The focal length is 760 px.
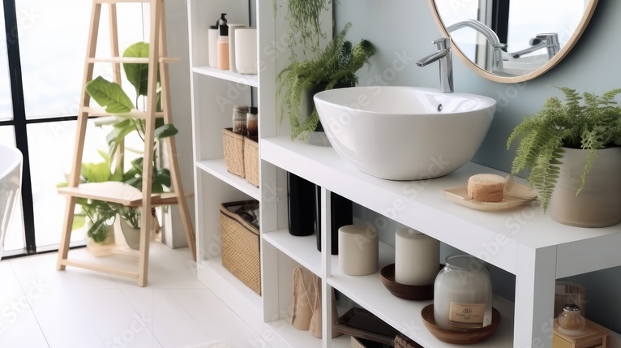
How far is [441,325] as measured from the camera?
2.03 metres

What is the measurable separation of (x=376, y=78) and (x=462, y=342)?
3.62 ft

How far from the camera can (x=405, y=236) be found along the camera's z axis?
227cm

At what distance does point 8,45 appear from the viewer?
3882 mm

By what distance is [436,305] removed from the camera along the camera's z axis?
6.71 ft

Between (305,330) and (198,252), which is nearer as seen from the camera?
(305,330)

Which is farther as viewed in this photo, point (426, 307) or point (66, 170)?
point (66, 170)

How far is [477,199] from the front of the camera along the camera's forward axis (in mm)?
1834

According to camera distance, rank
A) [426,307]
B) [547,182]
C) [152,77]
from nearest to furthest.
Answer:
[547,182] < [426,307] < [152,77]

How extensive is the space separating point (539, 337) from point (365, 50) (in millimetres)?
1376

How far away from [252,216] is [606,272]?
181cm

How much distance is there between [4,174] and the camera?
2.79 meters

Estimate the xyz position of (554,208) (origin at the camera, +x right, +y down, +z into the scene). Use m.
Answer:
(0.55, 0.08, 1.72)

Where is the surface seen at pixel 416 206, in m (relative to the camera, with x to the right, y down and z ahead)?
(0.27, 0.08, 1.91)

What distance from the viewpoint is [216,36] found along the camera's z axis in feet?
11.1

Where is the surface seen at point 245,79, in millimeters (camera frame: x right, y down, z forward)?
(-255, -367, 2969)

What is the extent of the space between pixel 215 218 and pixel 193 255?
0.44m

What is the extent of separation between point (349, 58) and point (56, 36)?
2.01m

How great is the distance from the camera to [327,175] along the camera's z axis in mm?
2330

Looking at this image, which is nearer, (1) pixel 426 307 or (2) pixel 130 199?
(1) pixel 426 307

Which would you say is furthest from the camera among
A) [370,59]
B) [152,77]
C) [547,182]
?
[152,77]

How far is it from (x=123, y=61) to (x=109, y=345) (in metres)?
1.35

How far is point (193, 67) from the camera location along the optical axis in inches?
135
